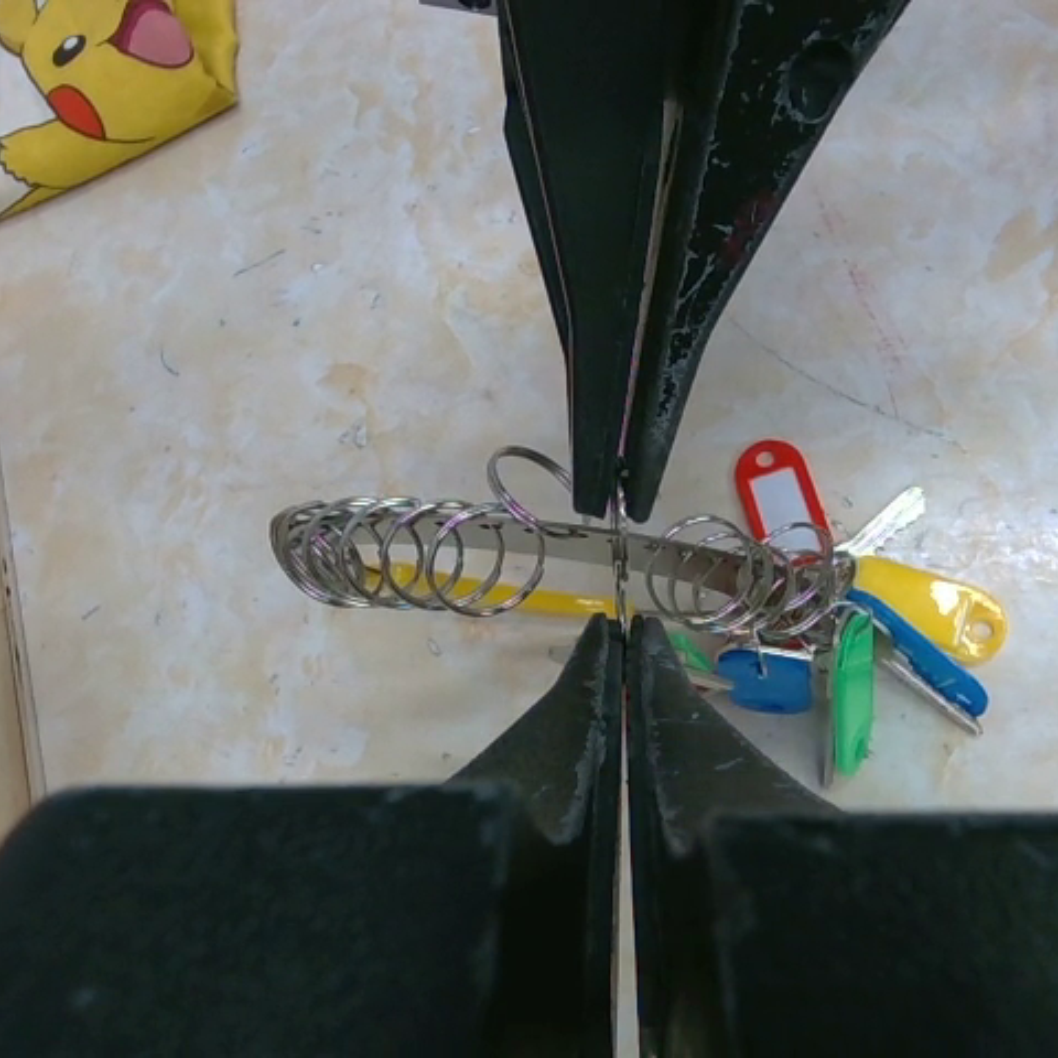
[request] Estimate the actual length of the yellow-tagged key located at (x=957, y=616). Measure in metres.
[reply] Roughly 0.041 m.
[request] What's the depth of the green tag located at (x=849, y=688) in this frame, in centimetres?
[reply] Roughly 21.5 cm.
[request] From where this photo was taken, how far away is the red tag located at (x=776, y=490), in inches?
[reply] Roughly 10.4 in.
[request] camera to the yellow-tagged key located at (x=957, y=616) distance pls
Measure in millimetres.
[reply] Roughly 239 mm.
